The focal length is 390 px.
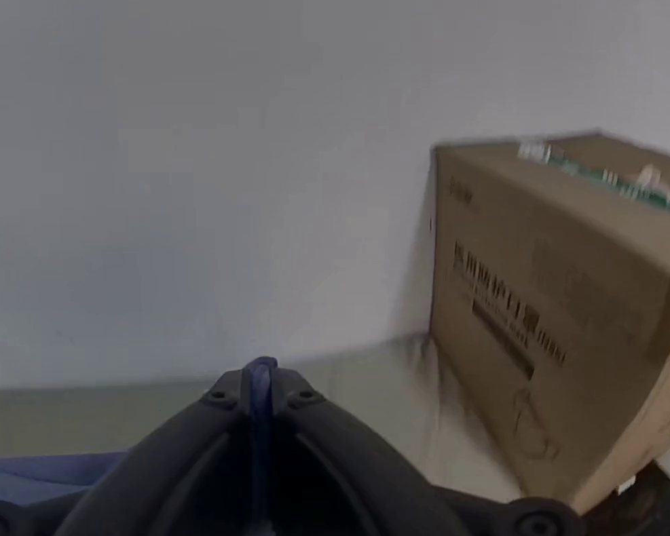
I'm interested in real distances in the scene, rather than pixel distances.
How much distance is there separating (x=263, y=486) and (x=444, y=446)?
0.720 m

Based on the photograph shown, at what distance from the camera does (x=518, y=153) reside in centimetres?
74.0

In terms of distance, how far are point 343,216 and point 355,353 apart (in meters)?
0.360

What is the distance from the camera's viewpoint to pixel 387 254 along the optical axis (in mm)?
889

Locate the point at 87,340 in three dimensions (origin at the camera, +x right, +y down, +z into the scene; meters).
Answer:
(-0.593, 0.196, 0.804)

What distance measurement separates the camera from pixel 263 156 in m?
0.713

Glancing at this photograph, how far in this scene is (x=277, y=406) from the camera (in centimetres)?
9.0

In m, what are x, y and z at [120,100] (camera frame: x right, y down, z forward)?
(-0.390, -0.308, 0.587)

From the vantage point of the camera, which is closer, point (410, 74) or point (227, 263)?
point (410, 74)

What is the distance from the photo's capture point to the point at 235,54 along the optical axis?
0.607 metres

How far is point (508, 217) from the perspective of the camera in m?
0.602

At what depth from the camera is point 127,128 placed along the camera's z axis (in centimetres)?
61.7

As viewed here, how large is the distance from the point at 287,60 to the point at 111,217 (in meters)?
0.472

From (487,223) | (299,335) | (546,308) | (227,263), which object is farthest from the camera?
(299,335)

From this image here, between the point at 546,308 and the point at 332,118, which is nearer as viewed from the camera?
the point at 546,308

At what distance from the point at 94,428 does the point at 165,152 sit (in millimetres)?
654

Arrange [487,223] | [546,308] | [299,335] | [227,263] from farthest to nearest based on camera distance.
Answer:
[299,335]
[227,263]
[487,223]
[546,308]

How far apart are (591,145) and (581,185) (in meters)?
0.465

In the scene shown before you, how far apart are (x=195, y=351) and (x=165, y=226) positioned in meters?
0.331

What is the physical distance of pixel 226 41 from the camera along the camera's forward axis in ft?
1.937

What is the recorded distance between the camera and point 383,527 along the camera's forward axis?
5.6cm

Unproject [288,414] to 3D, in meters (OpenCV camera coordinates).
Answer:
(-0.010, 0.034, 0.086)
